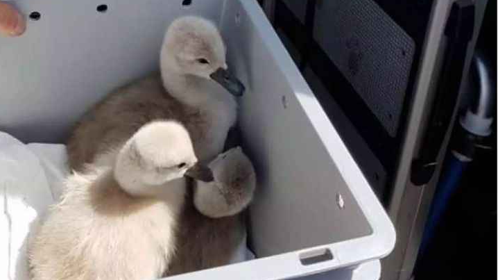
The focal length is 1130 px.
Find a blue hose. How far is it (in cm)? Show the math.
Position in the image: (442, 197)
Edges: (418, 256), (458, 158)
Span in the image = √((458 - 418)² + (256 - 158)²) = 106 px
Real span ≈ 18.2 cm
Distance from the camera = focal length × real span / span in the image = 1130 × 18.2 / 106 = 194.0 cm
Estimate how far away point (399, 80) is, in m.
1.787
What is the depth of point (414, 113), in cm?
174.6
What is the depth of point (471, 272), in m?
2.174
